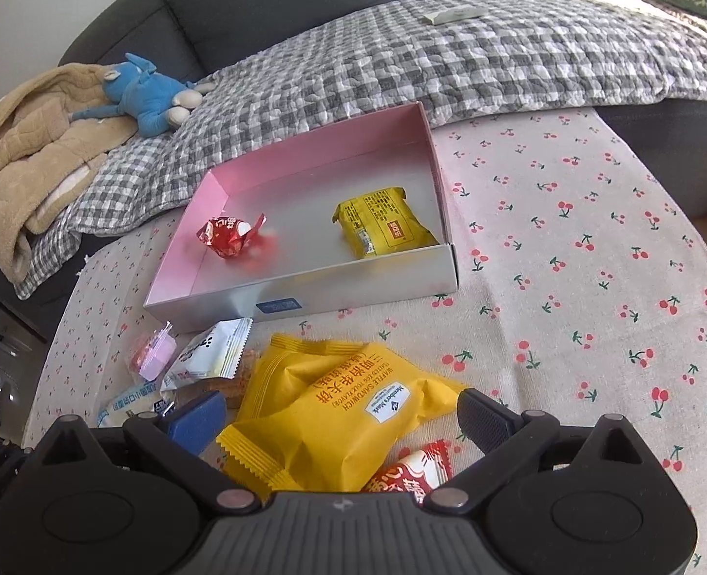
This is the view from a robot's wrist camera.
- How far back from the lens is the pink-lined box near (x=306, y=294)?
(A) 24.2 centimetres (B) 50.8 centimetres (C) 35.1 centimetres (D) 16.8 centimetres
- A
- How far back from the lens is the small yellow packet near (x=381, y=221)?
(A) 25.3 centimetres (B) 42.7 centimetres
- A
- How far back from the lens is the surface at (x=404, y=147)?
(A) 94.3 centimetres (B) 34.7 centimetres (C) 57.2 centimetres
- B
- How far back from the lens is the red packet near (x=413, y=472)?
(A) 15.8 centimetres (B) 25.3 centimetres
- A
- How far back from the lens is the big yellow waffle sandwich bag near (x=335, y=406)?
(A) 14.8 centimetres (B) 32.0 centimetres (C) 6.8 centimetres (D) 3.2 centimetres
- A
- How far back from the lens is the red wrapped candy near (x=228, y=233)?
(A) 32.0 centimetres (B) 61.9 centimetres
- A
